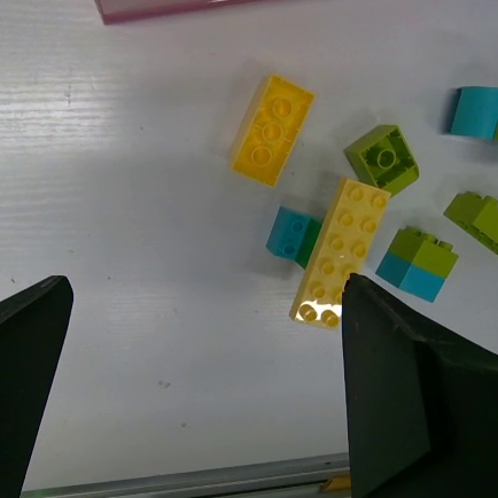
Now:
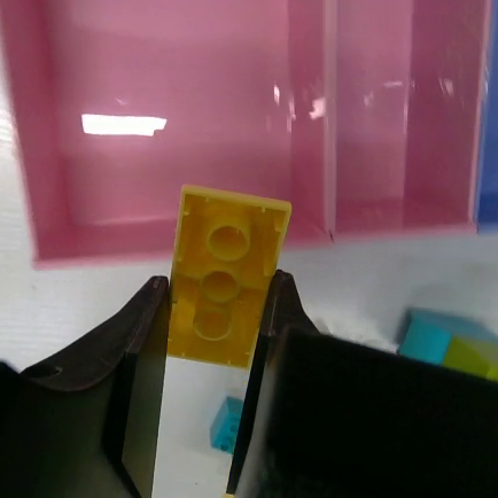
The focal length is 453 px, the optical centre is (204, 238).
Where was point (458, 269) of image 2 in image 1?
[495, 44]
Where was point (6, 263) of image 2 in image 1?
[36, 67]
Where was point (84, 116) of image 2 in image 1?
out of view
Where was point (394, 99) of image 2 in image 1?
out of view
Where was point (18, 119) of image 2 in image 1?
out of view
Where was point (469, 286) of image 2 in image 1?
out of view
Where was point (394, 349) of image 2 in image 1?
[440, 137]
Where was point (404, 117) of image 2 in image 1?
out of view
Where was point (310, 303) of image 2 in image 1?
[356, 91]
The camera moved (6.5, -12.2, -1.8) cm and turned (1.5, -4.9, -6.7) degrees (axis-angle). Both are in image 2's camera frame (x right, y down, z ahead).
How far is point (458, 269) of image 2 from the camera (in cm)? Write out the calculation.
In image 1: (495, 44)
Lens distortion: too large to triangulate
Estimated depth ≈ 30.9 cm
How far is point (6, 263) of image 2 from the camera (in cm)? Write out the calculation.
In image 1: (36, 67)
Lens distortion: small
Corrected for the turn = (36, 67) rotated by (-1.5, 4.9, 6.7) degrees = (100, 69)
Shift in y = 69 - 263 = -194 px
Pixels from centre = 69 - 238 = -169 px
Depth = (focal length × move down - pixels from centre × move ahead) / shift = (453 × (-12.2) - (-169) × (-1.8)) / (-194) = (-5526.6 - 304.2) / (-194) = -5830.8 / (-194) = 30.1 cm
